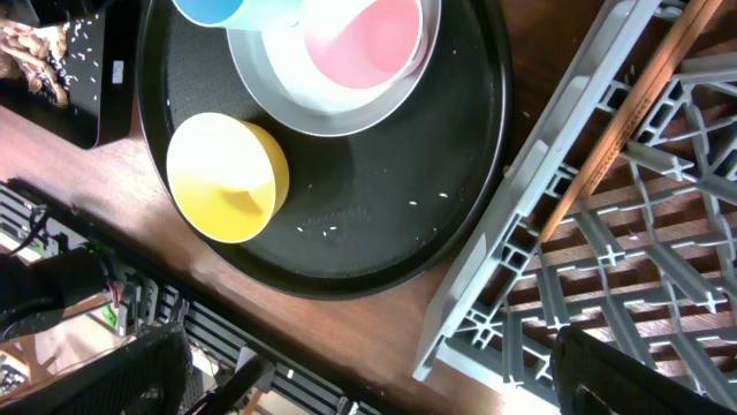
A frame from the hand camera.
Checking: how far is point (x=115, y=130) from my camera right now, in centimeters? Answer: The camera is 41 centimetres from point (x=115, y=130).
which one is more distant point (x=276, y=308) or point (x=484, y=120) Answer: Point (x=276, y=308) is further away.
Can you tell me whether point (x=666, y=110) or point (x=183, y=386) is closer to the camera? Answer: Point (x=183, y=386) is closer to the camera.
How far is point (x=386, y=42) from me, looking through this camera, in centimeters? Answer: Approximately 30 centimetres.
Next, the distance between point (x=666, y=110) and point (x=628, y=391). Answer in centimeters. Answer: Around 25 centimetres.
